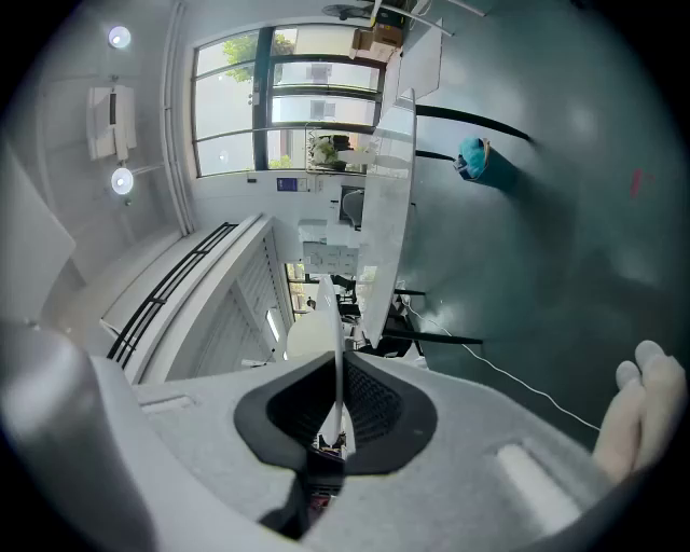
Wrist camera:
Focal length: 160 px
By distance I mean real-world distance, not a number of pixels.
est. distance point [226, 174] to point [281, 295] - 3.8 meters
distance point [198, 225] to point [230, 228] - 1.2 meters
point [230, 228] depth from viewpoint - 3.5 meters
point [336, 234] vs point [281, 295] nearer - point [336, 234]
closer to viewer point [226, 174] vs point [198, 225] - point [226, 174]
